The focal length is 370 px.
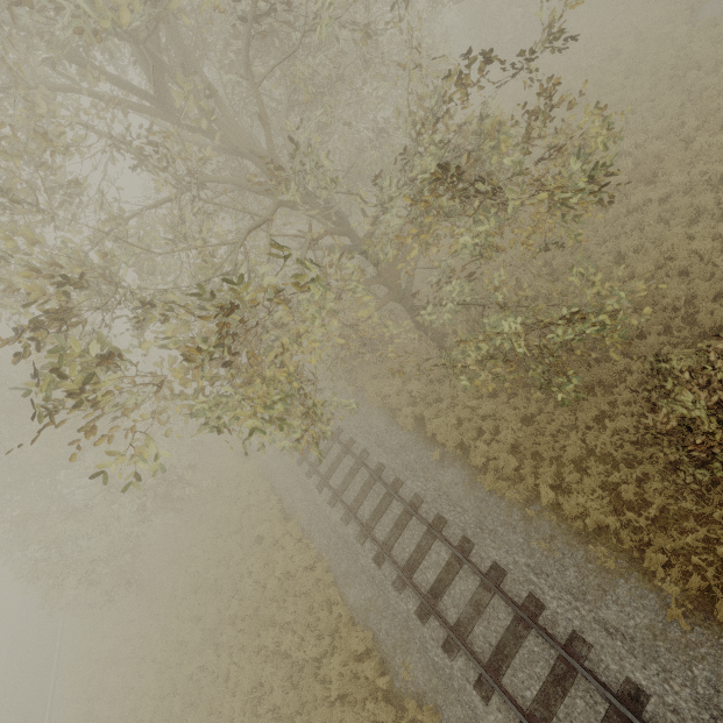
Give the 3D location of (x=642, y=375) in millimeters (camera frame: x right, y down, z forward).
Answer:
(7551, 384, 9961)

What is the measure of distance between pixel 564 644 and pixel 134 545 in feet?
70.5

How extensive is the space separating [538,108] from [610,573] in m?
9.53

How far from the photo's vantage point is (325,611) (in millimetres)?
12316

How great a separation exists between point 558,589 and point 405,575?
4082mm

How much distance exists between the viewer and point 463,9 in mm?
22489

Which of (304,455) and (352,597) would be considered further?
(304,455)

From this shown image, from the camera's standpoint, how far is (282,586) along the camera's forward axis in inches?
551

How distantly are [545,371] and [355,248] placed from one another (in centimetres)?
662

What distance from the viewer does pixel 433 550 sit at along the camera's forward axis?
35.2ft

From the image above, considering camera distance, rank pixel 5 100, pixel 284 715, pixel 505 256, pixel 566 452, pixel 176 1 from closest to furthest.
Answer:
pixel 176 1, pixel 5 100, pixel 566 452, pixel 284 715, pixel 505 256

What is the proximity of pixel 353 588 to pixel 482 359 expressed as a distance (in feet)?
27.4

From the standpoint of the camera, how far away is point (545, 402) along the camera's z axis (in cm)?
1154

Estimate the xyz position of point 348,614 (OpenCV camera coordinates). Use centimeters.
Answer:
(-41, 807, 1185)

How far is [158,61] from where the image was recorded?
7.70 meters

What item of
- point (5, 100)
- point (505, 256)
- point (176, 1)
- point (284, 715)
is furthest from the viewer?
point (505, 256)

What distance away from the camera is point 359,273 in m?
9.54

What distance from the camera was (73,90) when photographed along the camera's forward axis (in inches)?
307

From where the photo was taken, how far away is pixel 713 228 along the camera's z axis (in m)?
11.0

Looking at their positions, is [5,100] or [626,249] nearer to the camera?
[5,100]

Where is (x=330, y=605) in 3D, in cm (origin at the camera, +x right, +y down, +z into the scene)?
(-107, 839, 1274)

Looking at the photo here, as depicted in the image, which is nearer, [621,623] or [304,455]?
[621,623]
